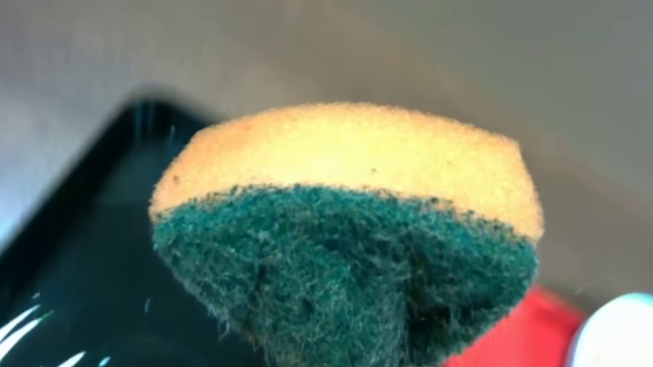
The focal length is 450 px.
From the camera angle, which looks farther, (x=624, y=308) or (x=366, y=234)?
(x=624, y=308)

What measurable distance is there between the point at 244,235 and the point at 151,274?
0.25 meters

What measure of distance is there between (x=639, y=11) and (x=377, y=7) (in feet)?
0.81

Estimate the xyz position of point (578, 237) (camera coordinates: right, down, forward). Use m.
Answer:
(0.279, 0.059, 0.477)

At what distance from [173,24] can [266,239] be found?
38.0cm

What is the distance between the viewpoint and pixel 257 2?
44.4 centimetres

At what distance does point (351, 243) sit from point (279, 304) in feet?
0.05

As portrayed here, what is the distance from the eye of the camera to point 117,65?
1.158ft

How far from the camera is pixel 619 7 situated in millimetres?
389

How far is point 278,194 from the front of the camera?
0.198 ft

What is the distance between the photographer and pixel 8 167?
0.29 m

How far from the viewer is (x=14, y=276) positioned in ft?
0.84

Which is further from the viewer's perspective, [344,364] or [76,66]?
[76,66]

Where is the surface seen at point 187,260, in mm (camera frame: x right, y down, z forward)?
(-22, 12, 70)

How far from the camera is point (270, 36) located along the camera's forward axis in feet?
1.41

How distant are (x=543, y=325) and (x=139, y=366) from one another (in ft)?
1.11

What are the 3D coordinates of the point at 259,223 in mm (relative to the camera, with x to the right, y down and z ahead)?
(-9, 6, 62)

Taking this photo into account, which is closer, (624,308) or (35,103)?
(35,103)

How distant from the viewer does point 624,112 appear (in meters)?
0.47

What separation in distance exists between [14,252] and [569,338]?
17.27 inches

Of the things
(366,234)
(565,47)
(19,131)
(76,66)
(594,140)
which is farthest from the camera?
(594,140)

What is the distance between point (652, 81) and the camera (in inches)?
16.92

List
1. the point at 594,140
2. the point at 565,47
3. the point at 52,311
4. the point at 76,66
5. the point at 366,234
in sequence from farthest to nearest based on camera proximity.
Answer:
the point at 594,140, the point at 565,47, the point at 76,66, the point at 52,311, the point at 366,234
